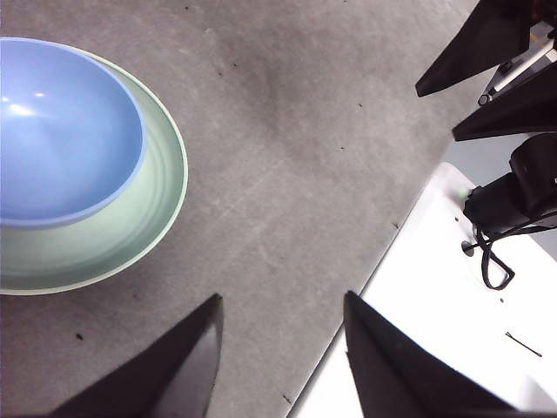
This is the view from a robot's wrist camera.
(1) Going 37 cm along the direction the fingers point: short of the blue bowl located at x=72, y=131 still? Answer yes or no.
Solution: No.
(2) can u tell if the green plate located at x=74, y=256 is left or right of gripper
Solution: left
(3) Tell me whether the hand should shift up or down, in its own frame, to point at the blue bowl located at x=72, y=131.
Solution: up
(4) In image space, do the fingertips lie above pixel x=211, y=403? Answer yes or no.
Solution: Yes.
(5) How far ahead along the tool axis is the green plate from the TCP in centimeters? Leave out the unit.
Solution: 12.4
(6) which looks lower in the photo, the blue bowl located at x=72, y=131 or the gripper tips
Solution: The gripper tips.
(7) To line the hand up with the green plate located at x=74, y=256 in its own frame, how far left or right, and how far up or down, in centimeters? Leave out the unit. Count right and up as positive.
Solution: (-13.6, -4.7)
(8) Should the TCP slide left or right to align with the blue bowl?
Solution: left
